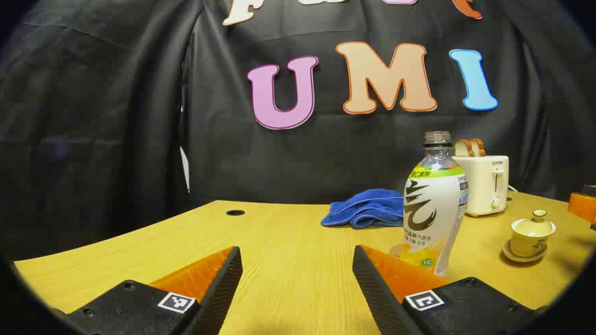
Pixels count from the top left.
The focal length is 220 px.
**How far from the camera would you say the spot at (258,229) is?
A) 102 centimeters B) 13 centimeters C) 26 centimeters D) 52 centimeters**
D

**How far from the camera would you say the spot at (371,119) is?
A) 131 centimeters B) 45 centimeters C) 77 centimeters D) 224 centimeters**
C

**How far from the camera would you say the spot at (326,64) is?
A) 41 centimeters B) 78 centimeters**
B

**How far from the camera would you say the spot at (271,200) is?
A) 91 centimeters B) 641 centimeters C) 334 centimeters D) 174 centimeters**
A

